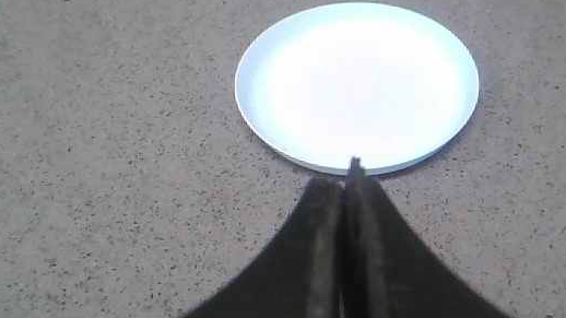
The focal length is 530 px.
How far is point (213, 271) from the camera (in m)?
0.32
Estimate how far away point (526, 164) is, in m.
0.37
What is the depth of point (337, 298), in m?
0.07
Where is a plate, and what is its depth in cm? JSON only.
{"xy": [370, 82], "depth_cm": 42.9}
